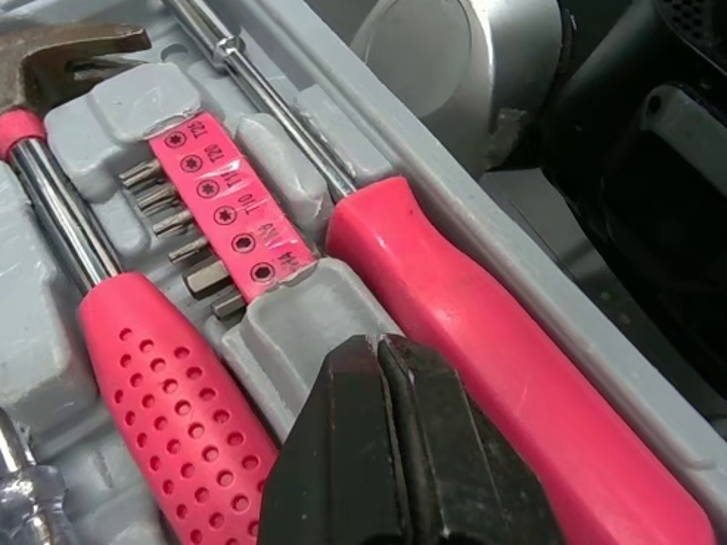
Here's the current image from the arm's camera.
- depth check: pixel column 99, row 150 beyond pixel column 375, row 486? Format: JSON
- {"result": true}
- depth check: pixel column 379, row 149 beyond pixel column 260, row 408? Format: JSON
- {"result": true}
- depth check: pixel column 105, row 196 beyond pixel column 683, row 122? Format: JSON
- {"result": false}
